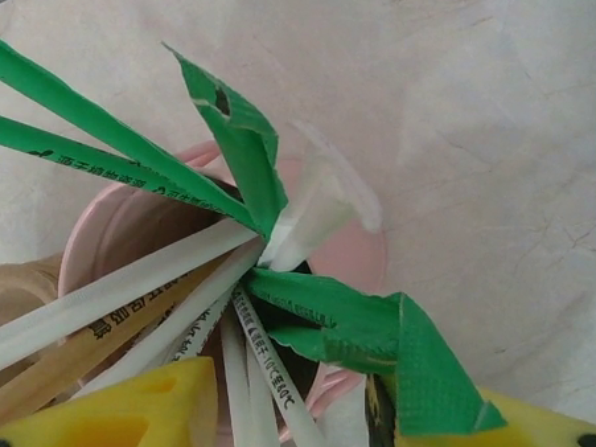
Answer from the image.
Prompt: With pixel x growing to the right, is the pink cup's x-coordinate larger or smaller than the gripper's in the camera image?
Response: smaller

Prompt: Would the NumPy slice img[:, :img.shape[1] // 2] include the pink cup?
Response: yes

